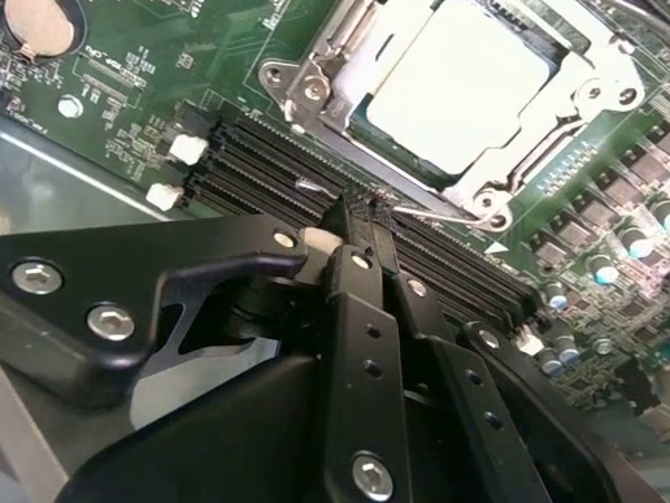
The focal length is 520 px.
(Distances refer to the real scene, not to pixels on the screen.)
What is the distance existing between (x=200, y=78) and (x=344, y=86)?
4.6 cm

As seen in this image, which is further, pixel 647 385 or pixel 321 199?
pixel 647 385

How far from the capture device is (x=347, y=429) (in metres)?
0.068

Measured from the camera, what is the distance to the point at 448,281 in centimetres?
20.3

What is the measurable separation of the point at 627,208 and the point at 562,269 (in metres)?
0.032

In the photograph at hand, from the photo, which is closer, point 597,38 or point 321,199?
point 597,38

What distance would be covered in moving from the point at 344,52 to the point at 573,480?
12.1 cm

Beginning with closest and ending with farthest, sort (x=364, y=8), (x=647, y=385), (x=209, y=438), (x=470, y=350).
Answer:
(x=209, y=438) → (x=470, y=350) → (x=364, y=8) → (x=647, y=385)

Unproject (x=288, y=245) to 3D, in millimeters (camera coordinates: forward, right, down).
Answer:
(112, -10, -1)

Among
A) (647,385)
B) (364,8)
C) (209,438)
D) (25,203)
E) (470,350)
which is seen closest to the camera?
(209,438)

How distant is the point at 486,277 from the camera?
20.2 cm

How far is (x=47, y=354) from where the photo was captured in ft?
0.209

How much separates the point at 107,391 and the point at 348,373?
0.034 m

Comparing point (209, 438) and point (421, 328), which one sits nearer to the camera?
point (209, 438)

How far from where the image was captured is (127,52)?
6.19 inches

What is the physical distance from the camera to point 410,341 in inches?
4.16

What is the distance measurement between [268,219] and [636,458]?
0.635 feet

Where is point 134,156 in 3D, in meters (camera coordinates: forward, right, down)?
(0.179, -0.070, -0.033)

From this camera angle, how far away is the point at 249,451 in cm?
6.6

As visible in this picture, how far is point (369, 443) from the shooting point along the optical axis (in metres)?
0.067

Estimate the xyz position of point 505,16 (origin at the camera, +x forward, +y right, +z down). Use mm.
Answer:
(145, 48, -66)

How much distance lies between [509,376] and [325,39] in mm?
104

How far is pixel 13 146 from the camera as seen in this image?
0.550 feet
